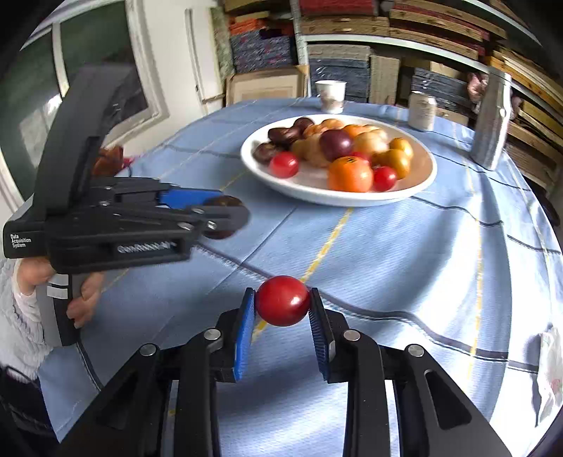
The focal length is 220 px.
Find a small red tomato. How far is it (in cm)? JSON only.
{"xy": [283, 305], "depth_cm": 10.8}
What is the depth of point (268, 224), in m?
0.213
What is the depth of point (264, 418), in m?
0.094
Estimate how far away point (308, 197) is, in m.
0.196
